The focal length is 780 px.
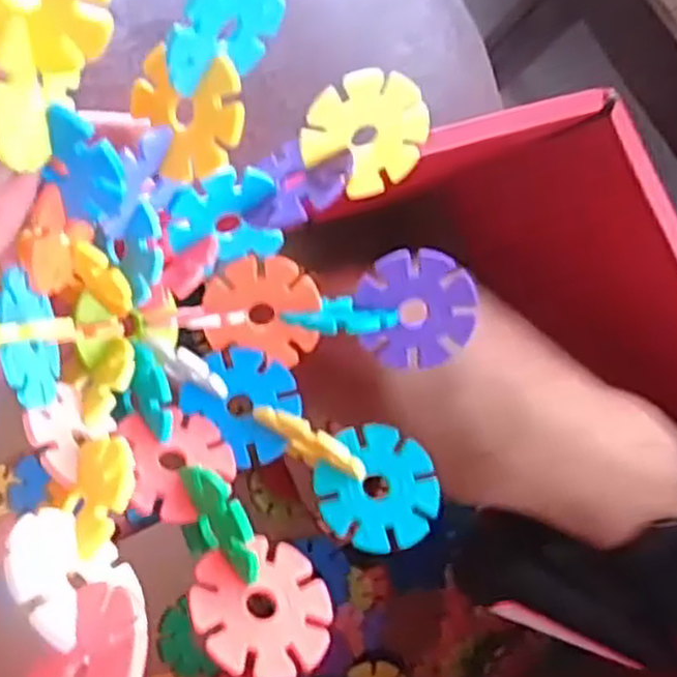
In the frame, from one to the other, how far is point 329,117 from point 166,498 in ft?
0.338

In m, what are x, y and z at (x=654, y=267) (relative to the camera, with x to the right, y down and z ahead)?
(0.105, -0.025, 0.307)

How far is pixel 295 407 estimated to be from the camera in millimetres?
213

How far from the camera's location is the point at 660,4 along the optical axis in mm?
977

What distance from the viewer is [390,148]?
0.209 meters

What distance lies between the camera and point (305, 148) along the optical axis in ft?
0.663

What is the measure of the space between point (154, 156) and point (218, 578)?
0.327 ft

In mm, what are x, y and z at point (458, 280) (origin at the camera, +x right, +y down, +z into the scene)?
(29, -16, 221)

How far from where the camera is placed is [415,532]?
0.686 ft

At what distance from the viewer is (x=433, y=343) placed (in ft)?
0.733

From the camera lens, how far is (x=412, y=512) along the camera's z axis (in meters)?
0.210

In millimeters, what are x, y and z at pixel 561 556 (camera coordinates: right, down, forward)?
(69, 72, 284)

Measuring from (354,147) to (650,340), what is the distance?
161 mm

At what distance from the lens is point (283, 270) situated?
0.215 metres

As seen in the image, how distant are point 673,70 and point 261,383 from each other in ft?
2.900

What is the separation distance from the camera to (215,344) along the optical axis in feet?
0.716
